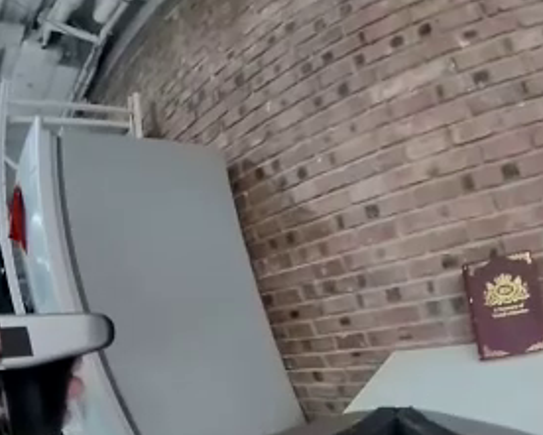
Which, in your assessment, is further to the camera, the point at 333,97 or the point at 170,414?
the point at 333,97

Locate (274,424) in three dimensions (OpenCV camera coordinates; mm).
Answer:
(-34, 618, 803)

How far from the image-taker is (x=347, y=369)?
2.733ft

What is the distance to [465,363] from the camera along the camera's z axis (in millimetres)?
492

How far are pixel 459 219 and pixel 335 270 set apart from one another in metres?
0.385

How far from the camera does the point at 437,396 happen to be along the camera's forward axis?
42.8cm

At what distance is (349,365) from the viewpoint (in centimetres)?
82.8

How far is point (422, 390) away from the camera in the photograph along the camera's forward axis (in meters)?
0.473

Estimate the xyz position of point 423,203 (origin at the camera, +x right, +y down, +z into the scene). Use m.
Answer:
(0.359, -0.042, 0.650)

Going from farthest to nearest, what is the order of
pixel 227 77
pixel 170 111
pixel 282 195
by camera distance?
pixel 170 111
pixel 227 77
pixel 282 195

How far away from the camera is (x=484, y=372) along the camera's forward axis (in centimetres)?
42.2

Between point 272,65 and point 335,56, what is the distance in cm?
23.8

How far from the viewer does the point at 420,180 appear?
0.655m

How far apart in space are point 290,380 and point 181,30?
1.556 meters

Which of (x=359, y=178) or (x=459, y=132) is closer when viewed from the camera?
(x=459, y=132)

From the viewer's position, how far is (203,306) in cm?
81.1

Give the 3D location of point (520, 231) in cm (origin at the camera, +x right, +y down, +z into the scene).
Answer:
(53.2, 1.5, 49.0)

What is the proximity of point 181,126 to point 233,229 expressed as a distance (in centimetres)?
61.2

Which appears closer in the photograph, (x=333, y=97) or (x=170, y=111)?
(x=333, y=97)

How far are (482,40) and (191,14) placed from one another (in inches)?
48.89

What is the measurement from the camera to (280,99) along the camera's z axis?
0.950 metres

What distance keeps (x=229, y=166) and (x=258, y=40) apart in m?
0.446

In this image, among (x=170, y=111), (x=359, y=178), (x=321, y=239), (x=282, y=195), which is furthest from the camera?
(x=170, y=111)
